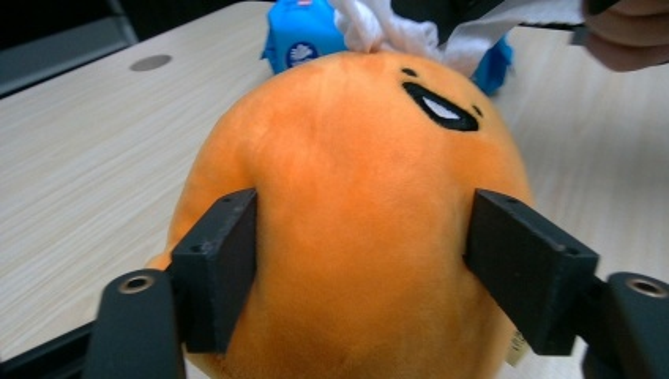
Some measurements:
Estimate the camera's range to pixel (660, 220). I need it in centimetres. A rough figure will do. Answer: 18cm
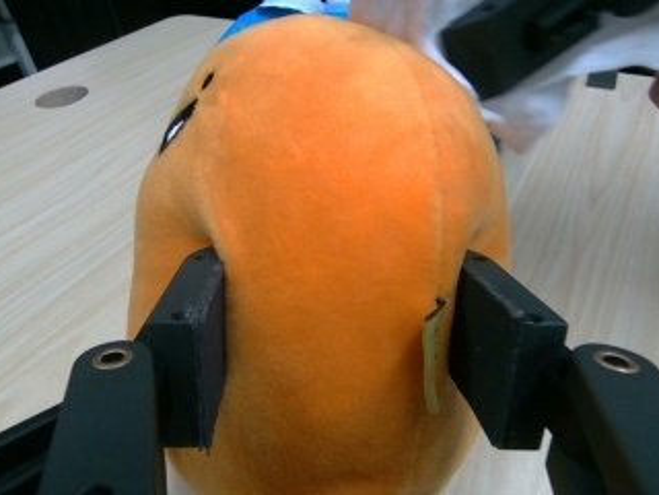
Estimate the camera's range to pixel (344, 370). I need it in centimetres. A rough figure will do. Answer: 8cm
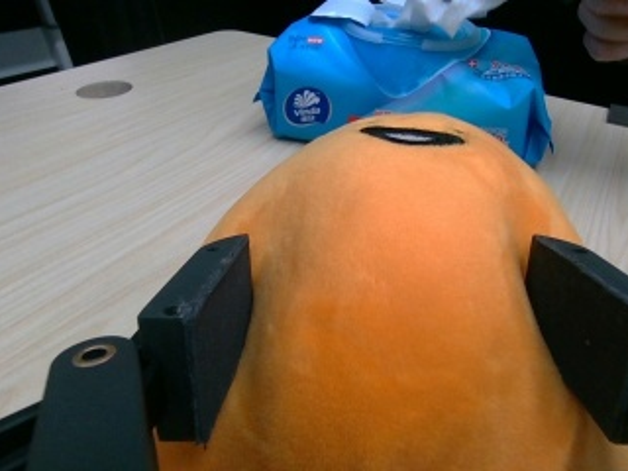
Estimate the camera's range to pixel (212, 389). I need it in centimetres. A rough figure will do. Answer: 8cm
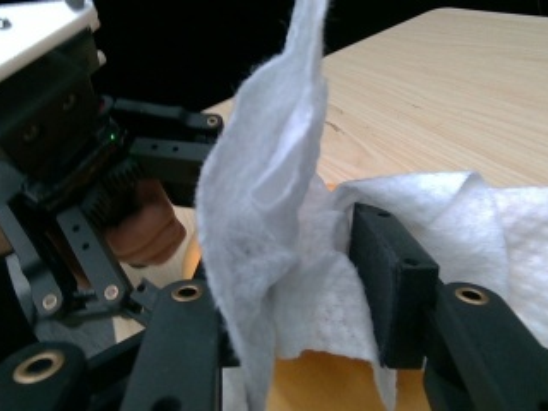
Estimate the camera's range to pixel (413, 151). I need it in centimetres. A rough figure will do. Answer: 33cm
